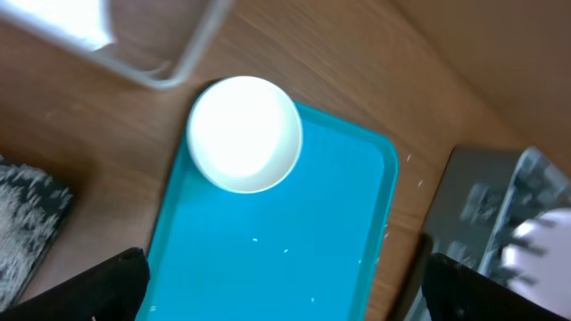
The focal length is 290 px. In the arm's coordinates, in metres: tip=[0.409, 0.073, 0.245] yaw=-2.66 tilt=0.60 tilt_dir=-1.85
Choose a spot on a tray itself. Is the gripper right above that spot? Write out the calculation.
Tray itself: pixel (264, 255)
Where the gripper would land: (189, 182)
Offset right in the picture ~ 0.091 m
Offset up in the picture ~ -0.096 m
Picture right, in the arm's axes = (cos(yaw), sin(yaw)) = (cos(-2.66), sin(-2.66)) = (-0.886, -0.463)
Picture up, in the arm's axes = (-sin(yaw), cos(yaw)) = (0.463, -0.886)
Move = offset right * picture right + offset up * picture up = 0.091 * (-0.886, -0.463) + (-0.096) * (0.463, -0.886) = (-0.125, 0.043) m
Target = tip + move = (0.409, 0.073) + (-0.125, 0.043) = (0.284, 0.116) m
Length of the move = sqrt((-0.125)**2 + 0.043**2) = 0.132 m
Lined up (within 0.02 m)? 0.132 >= 0.02, so no
